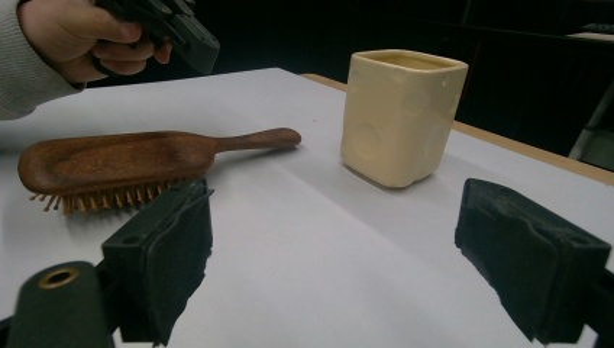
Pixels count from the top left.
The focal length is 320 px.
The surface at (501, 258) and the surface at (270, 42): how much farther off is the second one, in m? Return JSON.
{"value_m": 1.223}
